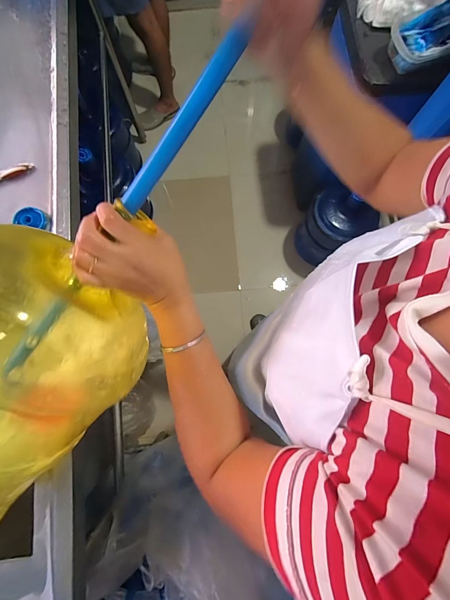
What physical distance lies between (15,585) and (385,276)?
0.685 metres

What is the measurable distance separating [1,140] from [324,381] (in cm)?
75.6

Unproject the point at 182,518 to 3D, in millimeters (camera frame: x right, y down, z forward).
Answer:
(-85, 445, 672)

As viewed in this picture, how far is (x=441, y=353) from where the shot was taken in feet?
0.605

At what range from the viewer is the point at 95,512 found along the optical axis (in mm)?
1019

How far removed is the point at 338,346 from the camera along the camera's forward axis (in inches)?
9.72

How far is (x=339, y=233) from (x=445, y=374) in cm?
104.0

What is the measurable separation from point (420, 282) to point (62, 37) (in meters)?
0.848

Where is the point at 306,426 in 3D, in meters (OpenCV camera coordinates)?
(0.068, 0.103, 0.262)

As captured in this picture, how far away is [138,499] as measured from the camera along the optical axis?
734 mm

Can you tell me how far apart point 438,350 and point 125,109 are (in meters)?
1.599

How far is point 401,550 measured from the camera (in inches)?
6.29

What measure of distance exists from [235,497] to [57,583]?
1.288 ft

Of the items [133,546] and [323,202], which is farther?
[323,202]

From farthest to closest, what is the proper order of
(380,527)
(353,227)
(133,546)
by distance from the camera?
(353,227)
(133,546)
(380,527)

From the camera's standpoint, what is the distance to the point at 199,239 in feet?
5.406

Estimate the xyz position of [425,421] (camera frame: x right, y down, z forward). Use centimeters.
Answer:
(11.7, 6.9, 18.0)

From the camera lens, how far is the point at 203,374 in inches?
13.88

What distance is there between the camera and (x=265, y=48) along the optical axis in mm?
270

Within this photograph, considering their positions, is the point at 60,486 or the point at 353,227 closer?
the point at 60,486

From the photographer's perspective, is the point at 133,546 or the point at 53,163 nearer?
the point at 53,163

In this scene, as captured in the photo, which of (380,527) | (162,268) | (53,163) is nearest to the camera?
(380,527)

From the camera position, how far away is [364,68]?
72.3 centimetres
